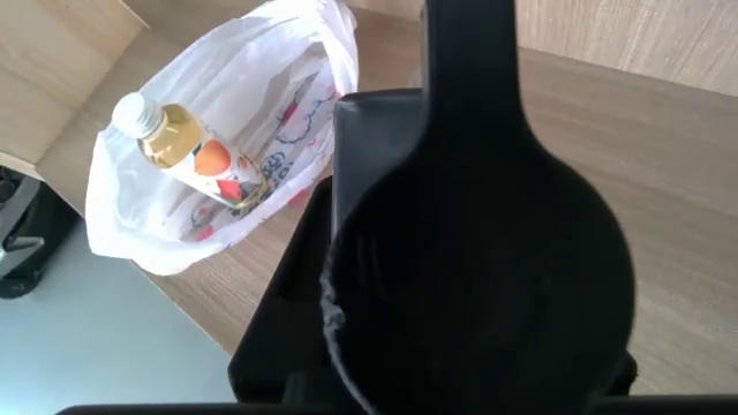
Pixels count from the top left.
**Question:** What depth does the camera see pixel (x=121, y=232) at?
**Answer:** Around 0.410 m

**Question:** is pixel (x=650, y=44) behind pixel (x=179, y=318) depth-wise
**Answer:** No

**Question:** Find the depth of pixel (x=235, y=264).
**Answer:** Around 0.463 m

